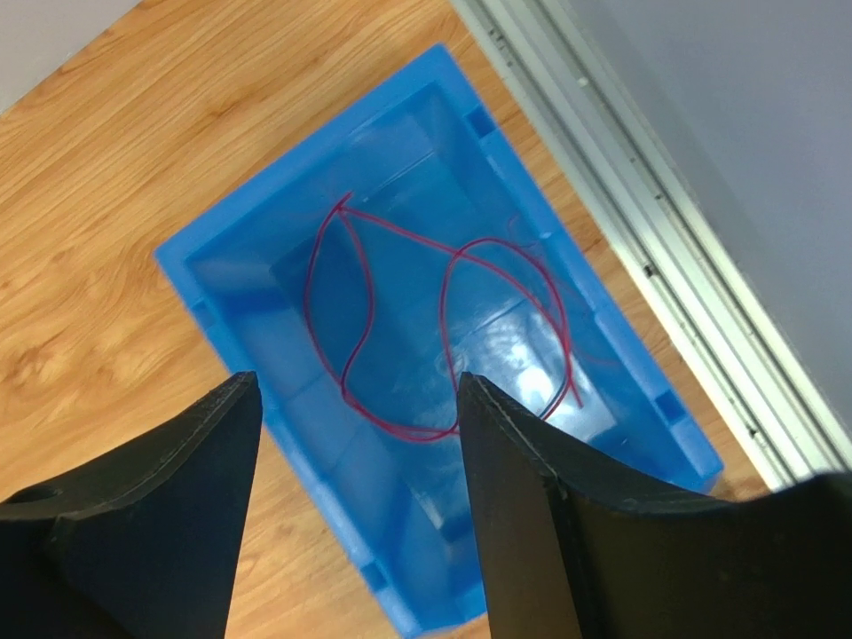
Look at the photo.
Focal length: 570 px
How much further along its pointing direction must the tool tip go to reach the level of the blue bin at (447, 202) (mm)? Use a full sentence.
Depth-wise, along the approach, the blue bin at (447, 202) lies in front of the fingers by 186 mm.
is it lined up with the blue bin at (447, 202) within 50 mm or not
Reply YES or NO.
NO
